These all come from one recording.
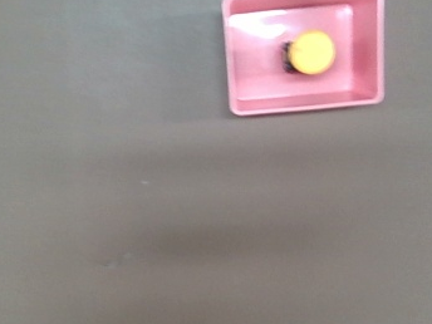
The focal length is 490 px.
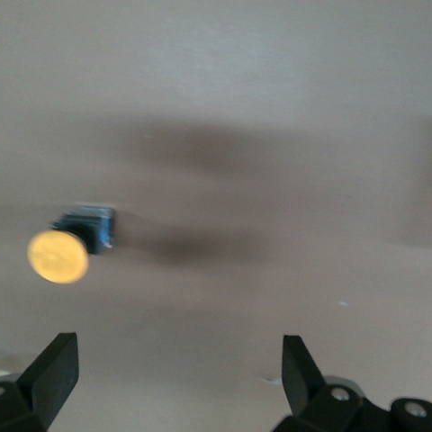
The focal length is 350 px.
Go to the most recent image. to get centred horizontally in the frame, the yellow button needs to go right.
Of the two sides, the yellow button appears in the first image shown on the right.
